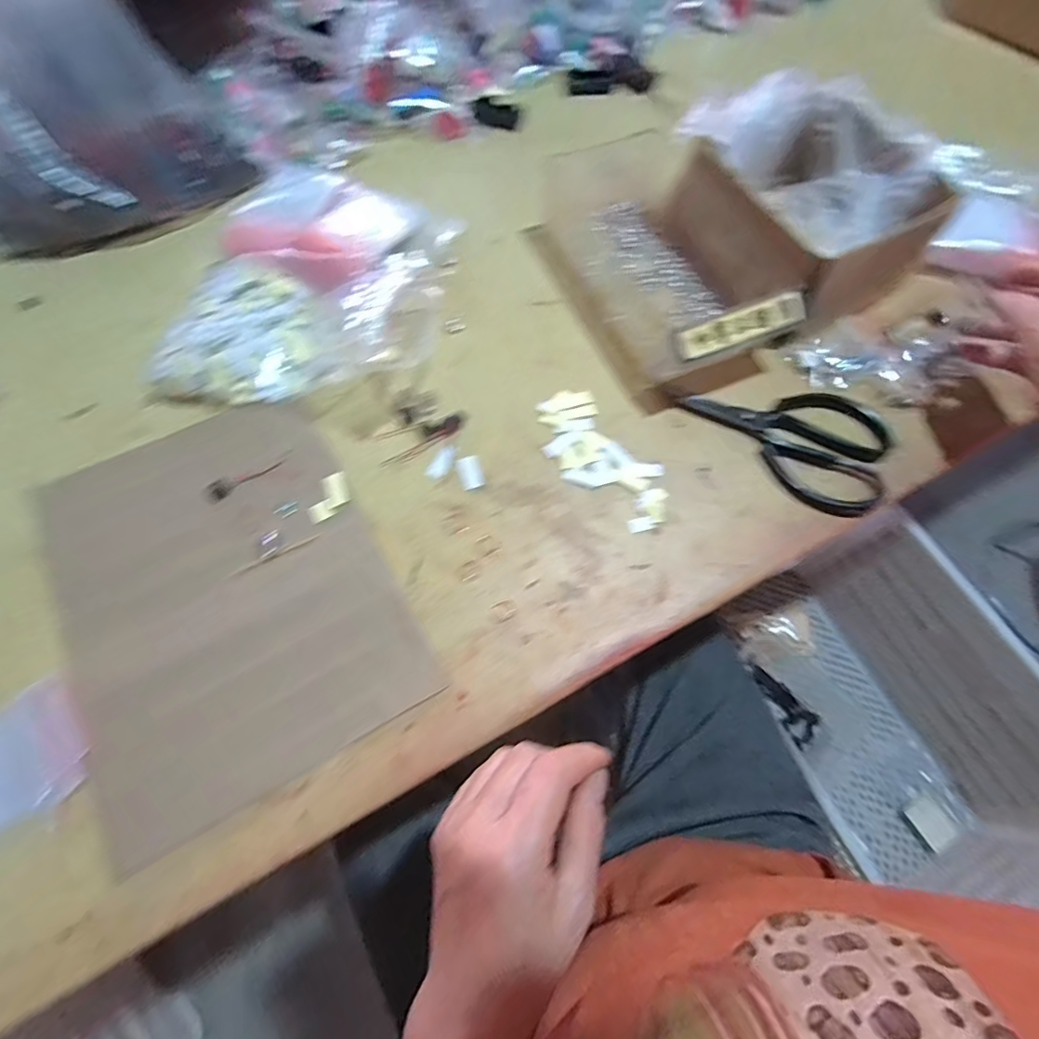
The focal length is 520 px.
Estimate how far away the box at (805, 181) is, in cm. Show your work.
Edges: (758, 79), (890, 291)
True size: about 22.4 cm
Size in pixels = sqrt((890 - 758)^2 + (291 - 79)^2) = 250 px
Distance from the camera = focal length * true size / size in pixels = 520 * 22.4 / 250 = 46.6 cm
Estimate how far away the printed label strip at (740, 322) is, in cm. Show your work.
Edges: (676, 350), (806, 307)
True size: about 10.4 cm
Size in pixels = sqrt((806 - 676)^2 + (350 - 307)^2) = 137 px
Distance from the camera = focal length * true size / size in pixels = 520 * 10.4 / 137 = 39.5 cm
